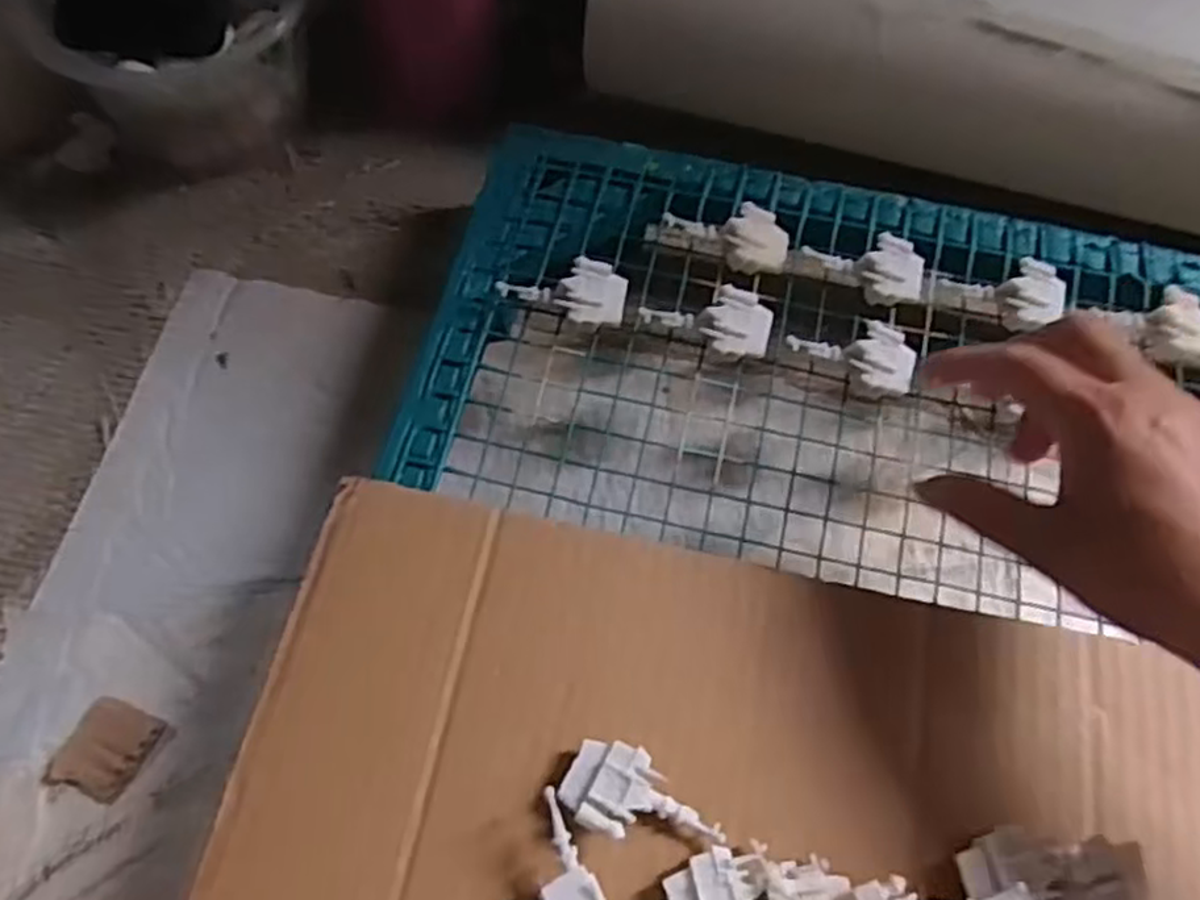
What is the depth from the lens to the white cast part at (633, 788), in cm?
29.6
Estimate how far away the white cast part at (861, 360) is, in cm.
37.6
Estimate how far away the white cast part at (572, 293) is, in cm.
37.7
